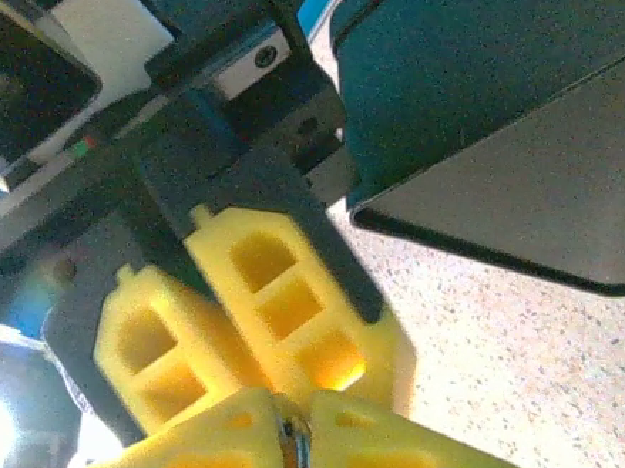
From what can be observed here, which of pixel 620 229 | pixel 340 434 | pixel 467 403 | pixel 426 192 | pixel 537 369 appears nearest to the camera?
pixel 340 434

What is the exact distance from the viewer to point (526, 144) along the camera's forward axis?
0.138 metres

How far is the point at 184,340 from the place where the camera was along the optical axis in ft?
0.345

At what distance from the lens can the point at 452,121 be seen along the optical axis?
0.146 metres

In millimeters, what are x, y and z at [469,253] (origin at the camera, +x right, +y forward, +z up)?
(55, 201, -7)

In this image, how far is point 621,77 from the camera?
0.116 m

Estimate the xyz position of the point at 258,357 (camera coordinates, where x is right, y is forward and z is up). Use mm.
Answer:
(-10, 101, -22)

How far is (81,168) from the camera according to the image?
0.374 feet

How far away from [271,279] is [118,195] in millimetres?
37

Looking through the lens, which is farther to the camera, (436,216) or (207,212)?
(436,216)

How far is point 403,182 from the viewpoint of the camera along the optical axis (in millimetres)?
156

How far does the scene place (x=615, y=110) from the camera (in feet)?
0.414

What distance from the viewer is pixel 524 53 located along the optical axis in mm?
132

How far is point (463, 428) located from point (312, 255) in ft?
0.878

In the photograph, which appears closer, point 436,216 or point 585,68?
point 585,68

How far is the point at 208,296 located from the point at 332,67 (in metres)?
0.474

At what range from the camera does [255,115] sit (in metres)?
0.137

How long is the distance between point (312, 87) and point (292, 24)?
1.6 cm

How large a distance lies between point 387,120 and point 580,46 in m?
0.059

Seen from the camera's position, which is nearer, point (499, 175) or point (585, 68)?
point (585, 68)

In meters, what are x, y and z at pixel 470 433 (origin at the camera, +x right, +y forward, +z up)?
(0.090, 0.327, -0.114)

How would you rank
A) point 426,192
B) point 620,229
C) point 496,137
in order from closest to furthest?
point 496,137 → point 426,192 → point 620,229

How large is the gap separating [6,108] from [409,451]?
7.7cm
